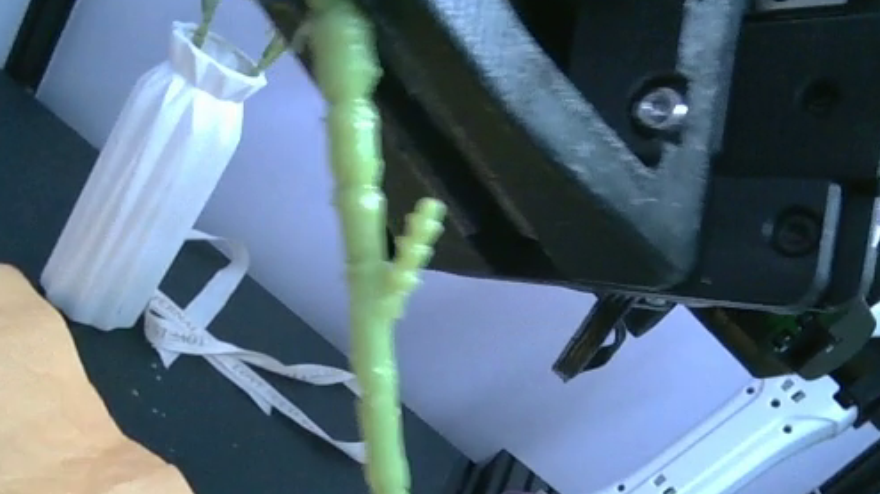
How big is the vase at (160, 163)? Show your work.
True span ≈ 24.5 cm
Endpoints: (76, 320), (226, 41)
Span in the image = √((226 − 76)² + (320 − 41)²) = 317 px
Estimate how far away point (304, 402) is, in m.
0.662
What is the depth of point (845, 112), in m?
0.111
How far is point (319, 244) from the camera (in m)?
0.807
